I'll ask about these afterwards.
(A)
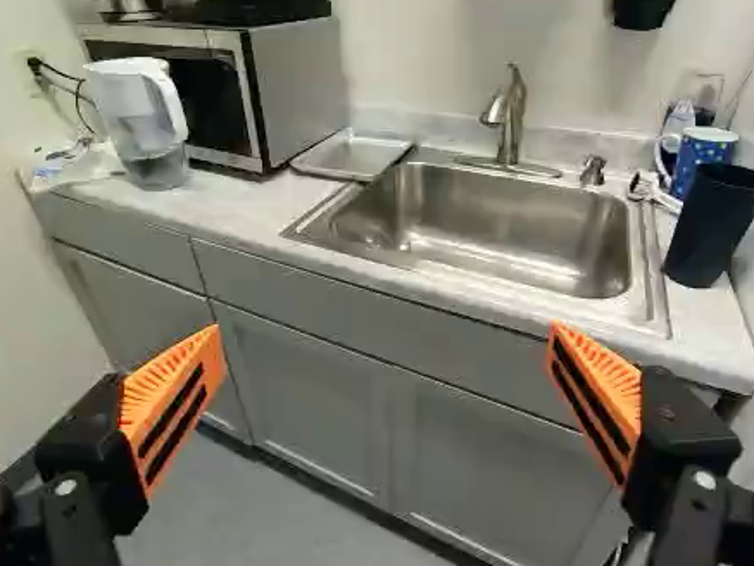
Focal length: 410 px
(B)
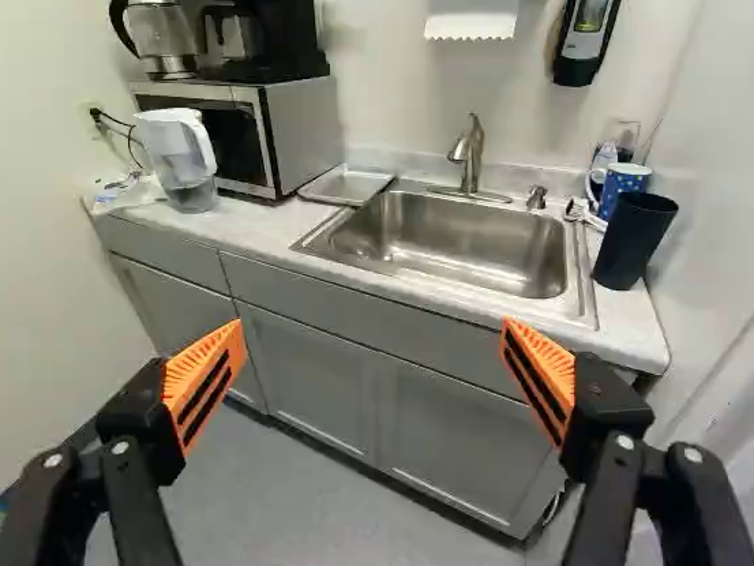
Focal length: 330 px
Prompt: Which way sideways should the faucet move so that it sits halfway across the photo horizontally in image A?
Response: left

